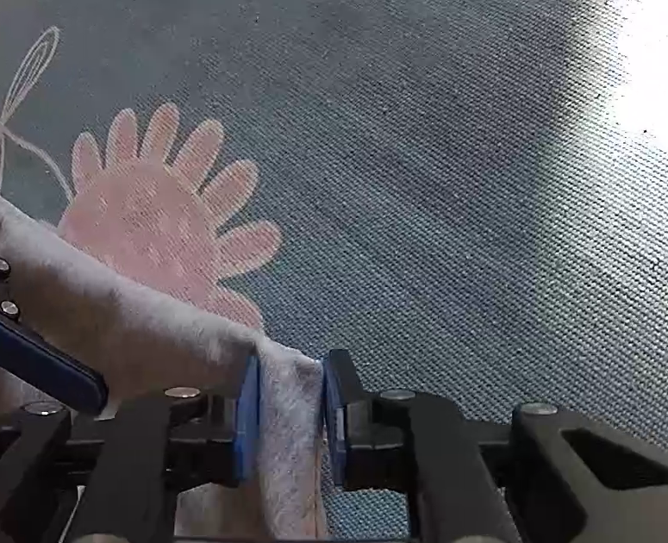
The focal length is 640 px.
**Looking at this photo, what's the depth of the pink flower at x=165, y=221?
1. 0.238 meters
2. 0.453 meters**
1. 0.238 meters

**Looking at this photo, what's the depth of point x=71, y=337?
1. 0.106 meters
2. 0.232 meters**
2. 0.232 meters

**Looking at this photo, what's the depth of the blue-grey bedspread at x=402, y=14?
1. 0.439 meters
2. 0.206 meters
3. 0.301 meters**
2. 0.206 meters

